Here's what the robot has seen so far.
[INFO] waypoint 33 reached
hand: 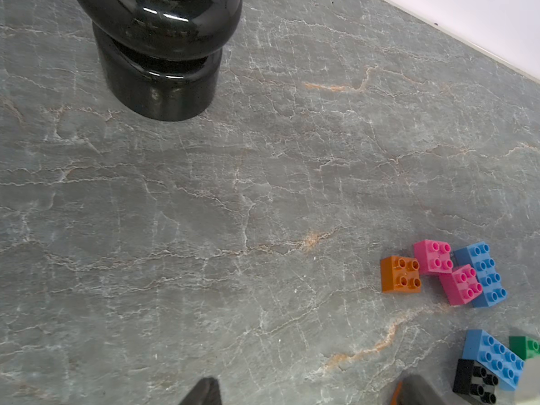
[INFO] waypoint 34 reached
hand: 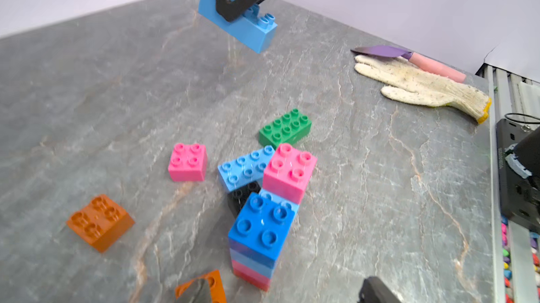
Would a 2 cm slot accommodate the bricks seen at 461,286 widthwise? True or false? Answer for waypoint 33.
False
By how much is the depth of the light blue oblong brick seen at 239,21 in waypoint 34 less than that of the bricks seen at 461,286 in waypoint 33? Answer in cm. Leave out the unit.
14
